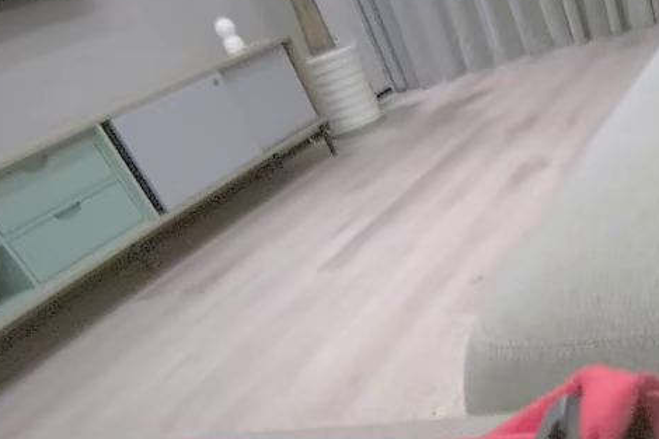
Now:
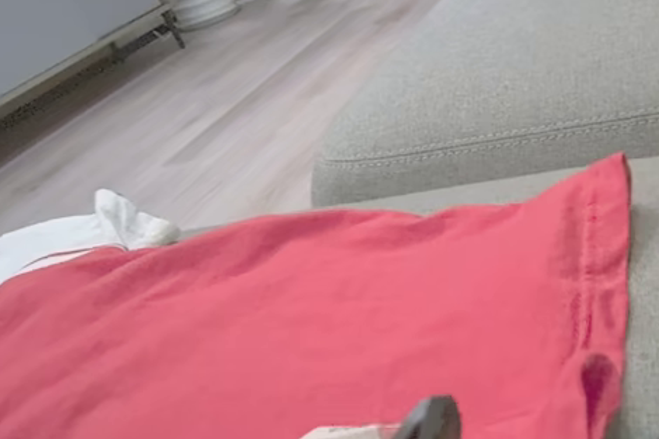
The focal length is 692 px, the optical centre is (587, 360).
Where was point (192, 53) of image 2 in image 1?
[343, 160]
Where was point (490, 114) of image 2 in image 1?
[642, 309]
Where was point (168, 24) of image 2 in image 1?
[322, 132]
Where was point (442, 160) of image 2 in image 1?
[594, 353]
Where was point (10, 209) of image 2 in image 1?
[181, 309]
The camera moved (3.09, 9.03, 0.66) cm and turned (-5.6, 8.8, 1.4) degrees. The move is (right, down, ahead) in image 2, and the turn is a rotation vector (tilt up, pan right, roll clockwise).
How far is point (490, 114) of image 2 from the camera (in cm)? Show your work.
Same point in image 1: (642, 309)
Lens distortion: small
With the camera's turn undone = (642, 309) rotated by (5.6, -8.8, -1.4) degrees = (533, 240)
Shift in y = 240 - 114 = 126 px
Pixels from centre = 240 - 360 = -120 px
Depth = (focal length * move down - pixels from centre * move ahead) / shift = (692 * 9.03 - (-120) * 0.66) / 126 = (6248.76 - (-79.2)) / 126 = 6327.96 / 126 = 50.2 cm
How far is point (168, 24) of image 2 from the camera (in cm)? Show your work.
Same point in image 1: (322, 132)
Lens distortion: too large to triangulate
Depth by eye ≈ 260.4 cm
